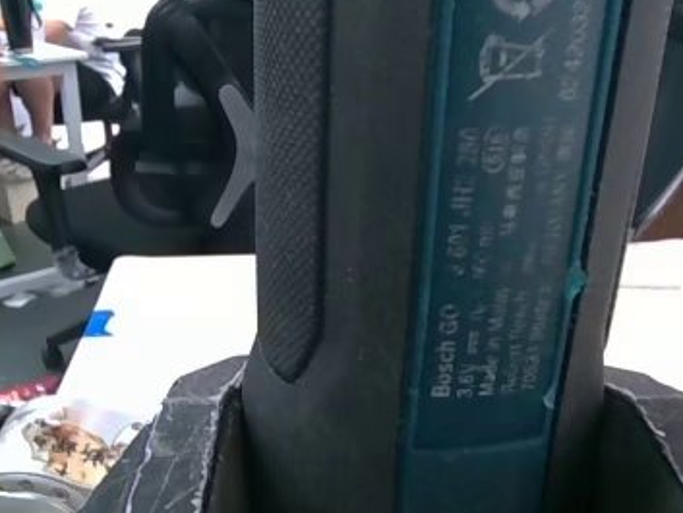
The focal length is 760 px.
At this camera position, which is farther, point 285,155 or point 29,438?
point 29,438

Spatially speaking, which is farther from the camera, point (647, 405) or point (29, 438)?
point (29, 438)

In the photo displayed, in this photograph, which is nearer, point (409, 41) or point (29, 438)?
point (409, 41)

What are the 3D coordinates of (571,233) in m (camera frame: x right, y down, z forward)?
(0.019, -0.002, 0.062)

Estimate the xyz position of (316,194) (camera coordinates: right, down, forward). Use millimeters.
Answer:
(-2, -5, 63)

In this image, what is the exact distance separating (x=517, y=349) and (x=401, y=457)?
0.014 m

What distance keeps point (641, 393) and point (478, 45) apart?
0.039 m

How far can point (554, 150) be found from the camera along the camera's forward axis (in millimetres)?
59

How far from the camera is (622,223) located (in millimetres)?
65

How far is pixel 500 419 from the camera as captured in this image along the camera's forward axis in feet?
0.216

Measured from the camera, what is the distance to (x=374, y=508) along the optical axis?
0.224 ft

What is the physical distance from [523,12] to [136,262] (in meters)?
0.659

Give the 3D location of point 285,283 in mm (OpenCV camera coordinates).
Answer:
(-5, 2, 67)

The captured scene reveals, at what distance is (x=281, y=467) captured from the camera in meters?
0.073

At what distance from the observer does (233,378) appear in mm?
82

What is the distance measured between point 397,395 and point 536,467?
0.016m

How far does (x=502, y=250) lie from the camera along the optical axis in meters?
0.061

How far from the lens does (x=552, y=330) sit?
64 mm

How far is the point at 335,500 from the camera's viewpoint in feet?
0.228

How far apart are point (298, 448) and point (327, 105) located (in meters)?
0.031

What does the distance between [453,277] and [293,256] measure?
0.046 ft
